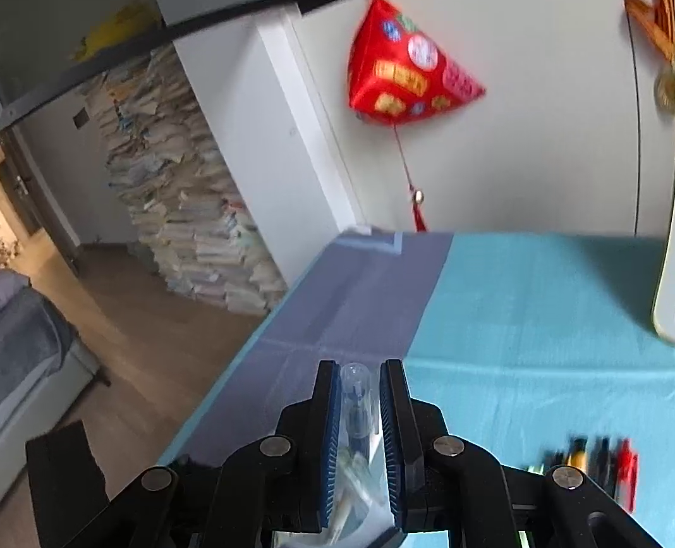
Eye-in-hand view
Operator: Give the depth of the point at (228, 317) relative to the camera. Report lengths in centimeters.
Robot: Maybe 140.8 cm.
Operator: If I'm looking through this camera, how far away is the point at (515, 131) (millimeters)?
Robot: It's 505 mm away.
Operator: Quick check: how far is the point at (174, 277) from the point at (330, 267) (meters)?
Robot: Roughly 1.318 m.
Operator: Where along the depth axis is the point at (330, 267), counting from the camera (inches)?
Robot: Roughly 18.5 in from the viewpoint.
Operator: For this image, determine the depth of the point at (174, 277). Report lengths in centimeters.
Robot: Looks like 158.7 cm.
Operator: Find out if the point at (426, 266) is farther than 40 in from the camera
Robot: No.
